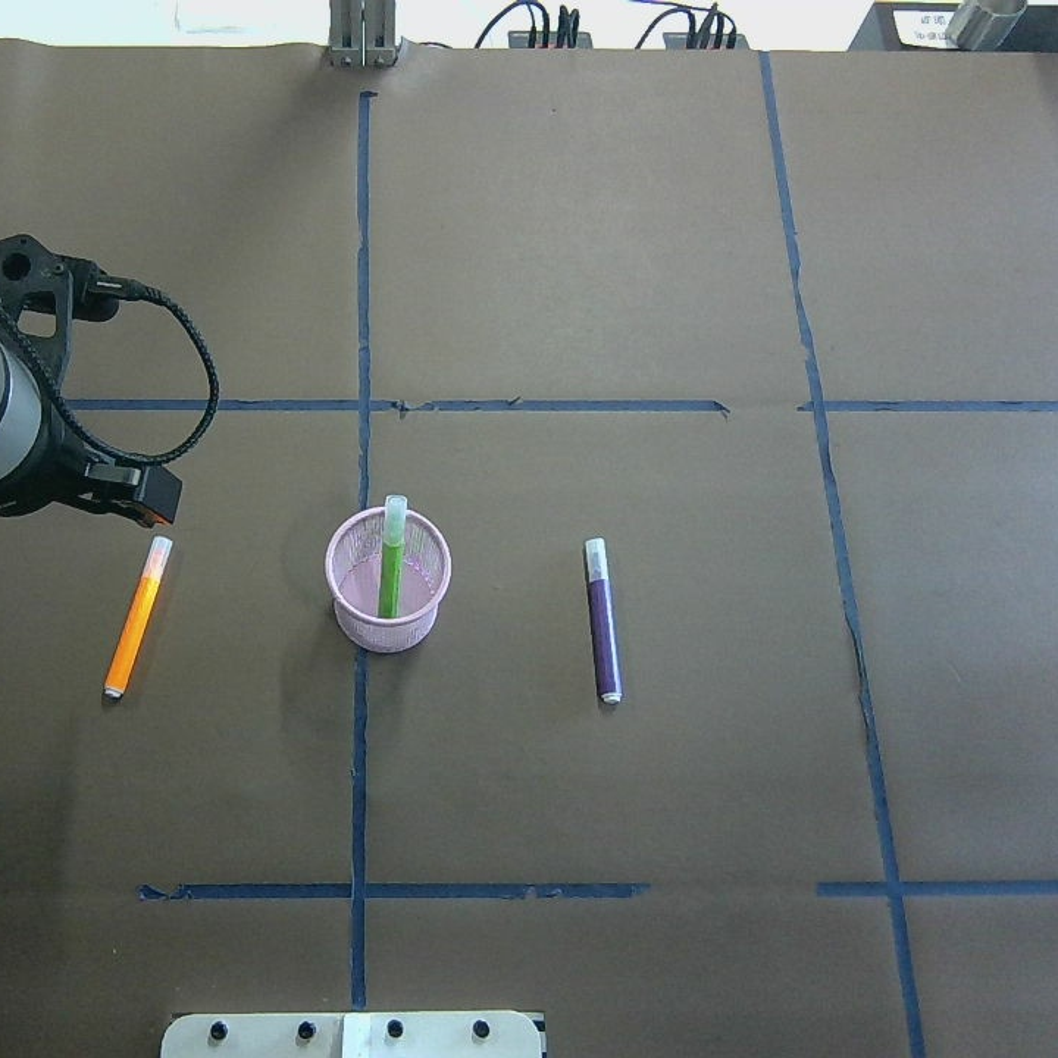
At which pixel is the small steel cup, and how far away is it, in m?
(977, 25), 1.078 m
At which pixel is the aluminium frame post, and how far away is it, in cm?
(362, 34), 99.2 cm
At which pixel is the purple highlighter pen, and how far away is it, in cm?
(597, 551), 85.2 cm
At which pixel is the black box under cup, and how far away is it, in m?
(1045, 27), 1.108 m
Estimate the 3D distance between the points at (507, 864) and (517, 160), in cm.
64.7
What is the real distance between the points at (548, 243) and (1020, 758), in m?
0.584
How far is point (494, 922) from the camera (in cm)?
74.9
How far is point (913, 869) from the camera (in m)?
0.765
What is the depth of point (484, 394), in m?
0.899
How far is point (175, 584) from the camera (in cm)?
83.4
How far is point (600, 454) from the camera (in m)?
0.886
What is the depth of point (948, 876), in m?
0.763
